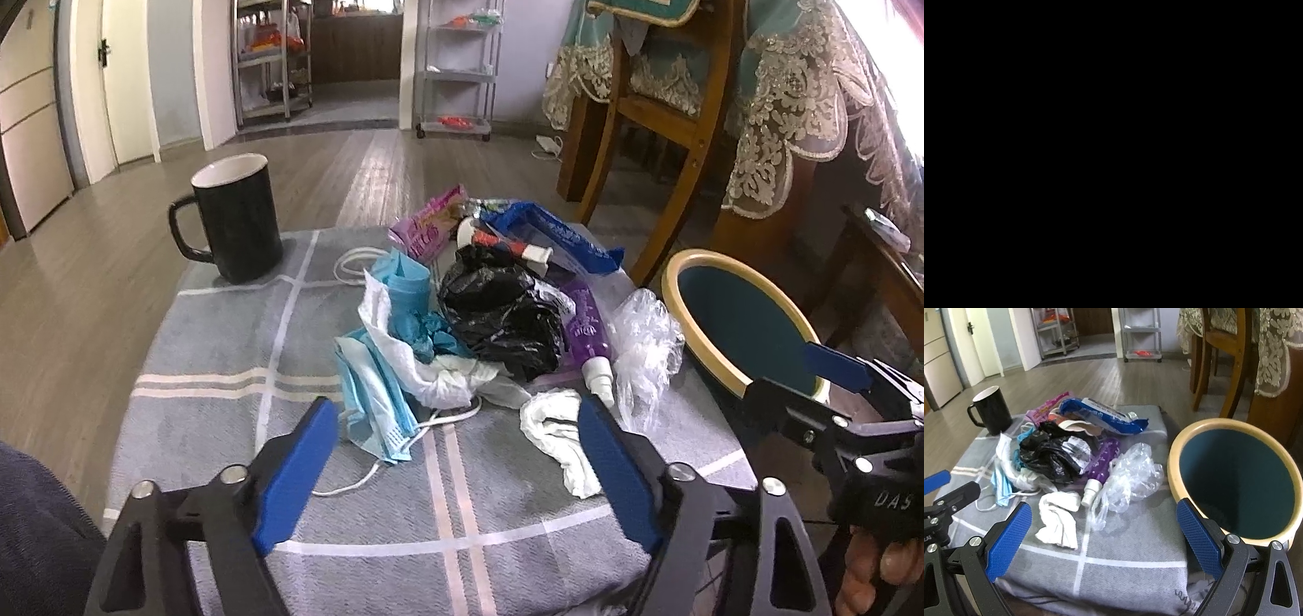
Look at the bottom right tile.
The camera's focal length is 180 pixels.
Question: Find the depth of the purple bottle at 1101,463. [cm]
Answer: 26.6 cm.

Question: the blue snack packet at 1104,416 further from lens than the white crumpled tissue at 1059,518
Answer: Yep.

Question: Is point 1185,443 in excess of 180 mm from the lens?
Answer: Yep.

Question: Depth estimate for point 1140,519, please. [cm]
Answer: 22.8 cm.

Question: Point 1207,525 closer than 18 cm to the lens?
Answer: Yep.

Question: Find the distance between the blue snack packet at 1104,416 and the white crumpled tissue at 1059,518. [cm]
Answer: 17.0 cm.

